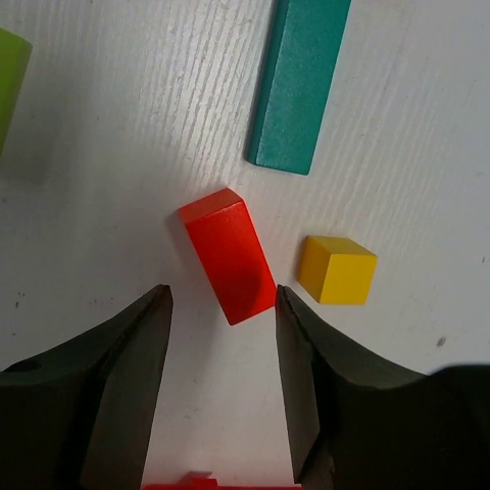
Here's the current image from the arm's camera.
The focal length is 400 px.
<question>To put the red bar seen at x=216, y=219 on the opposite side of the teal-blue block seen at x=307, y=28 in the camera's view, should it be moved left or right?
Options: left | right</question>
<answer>right</answer>
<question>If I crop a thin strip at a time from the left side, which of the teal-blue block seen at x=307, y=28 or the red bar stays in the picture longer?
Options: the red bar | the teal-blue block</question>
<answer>the teal-blue block</answer>
